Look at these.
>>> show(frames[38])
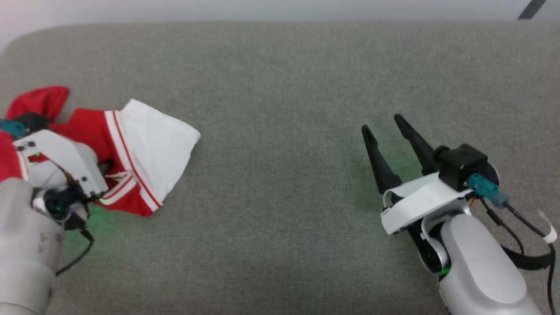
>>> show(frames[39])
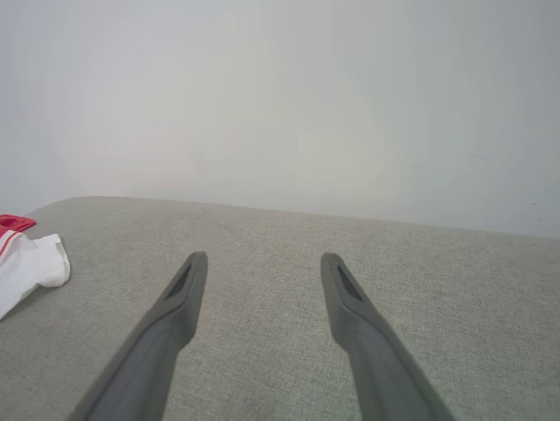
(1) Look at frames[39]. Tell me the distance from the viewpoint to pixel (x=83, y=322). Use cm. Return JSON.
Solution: {"answer_cm": 22.8}
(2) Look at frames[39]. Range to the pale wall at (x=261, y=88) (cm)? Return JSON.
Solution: {"answer_cm": 40.0}
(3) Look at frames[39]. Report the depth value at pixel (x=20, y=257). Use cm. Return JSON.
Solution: {"answer_cm": 31.5}
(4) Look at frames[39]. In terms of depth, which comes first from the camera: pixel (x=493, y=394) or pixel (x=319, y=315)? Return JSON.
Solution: {"answer": "pixel (x=493, y=394)"}
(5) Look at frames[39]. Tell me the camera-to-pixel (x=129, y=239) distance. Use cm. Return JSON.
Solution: {"answer_cm": 32.5}
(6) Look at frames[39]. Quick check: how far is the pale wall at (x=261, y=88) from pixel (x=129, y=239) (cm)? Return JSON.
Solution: {"answer_cm": 26.5}
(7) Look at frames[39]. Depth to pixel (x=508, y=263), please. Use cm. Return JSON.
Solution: {"answer_cm": 24.8}
